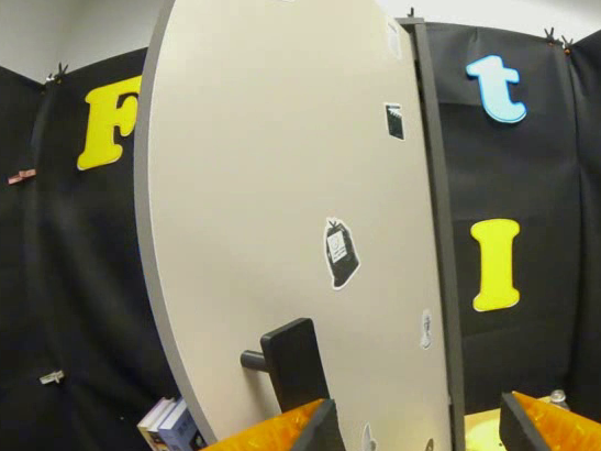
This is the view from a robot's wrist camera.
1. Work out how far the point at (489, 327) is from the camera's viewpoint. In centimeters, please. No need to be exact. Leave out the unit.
84
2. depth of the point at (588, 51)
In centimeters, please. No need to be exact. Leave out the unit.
76
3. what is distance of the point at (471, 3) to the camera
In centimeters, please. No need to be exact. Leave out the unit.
90
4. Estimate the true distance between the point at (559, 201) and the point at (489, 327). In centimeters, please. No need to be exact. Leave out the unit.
47
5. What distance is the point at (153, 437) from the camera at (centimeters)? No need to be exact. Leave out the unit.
52
